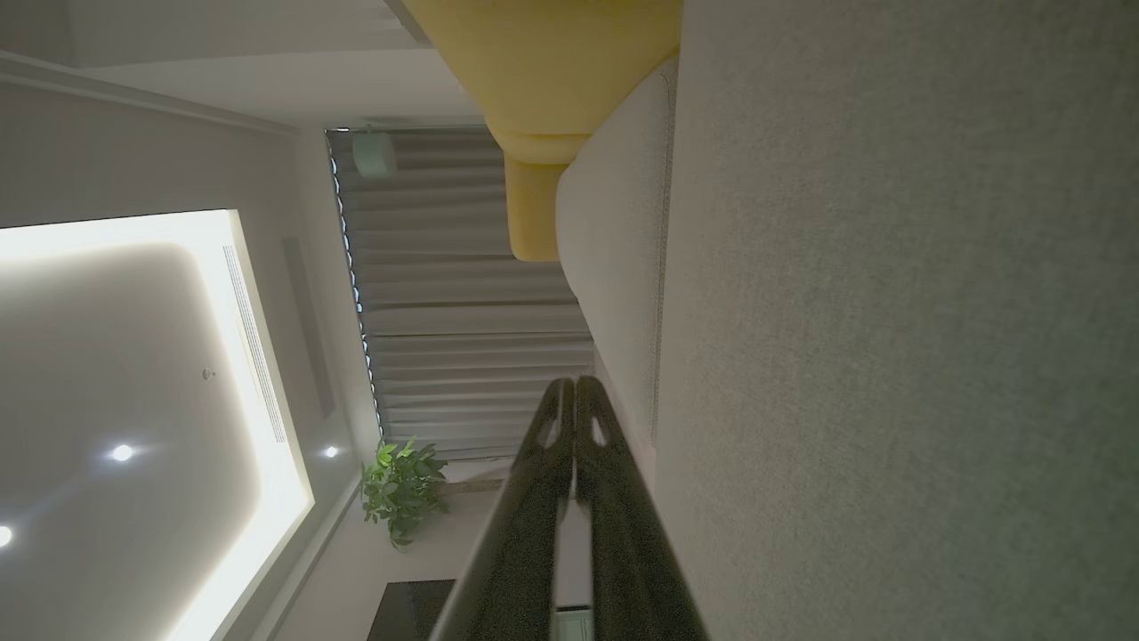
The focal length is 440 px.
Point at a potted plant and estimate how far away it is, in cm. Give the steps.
Pixel: (401, 486)
Opposite edges: (400, 450), (408, 544)
Apparent span = √((408 - 400)² + (544 - 450)²) = 94 px
Real span ≈ 72.1 cm
Distance = focal length · real span / apparent span = 440 · 72.1 / 94 = 337.5 cm
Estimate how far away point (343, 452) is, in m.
3.834
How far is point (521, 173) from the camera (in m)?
2.712
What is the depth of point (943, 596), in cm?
12.6
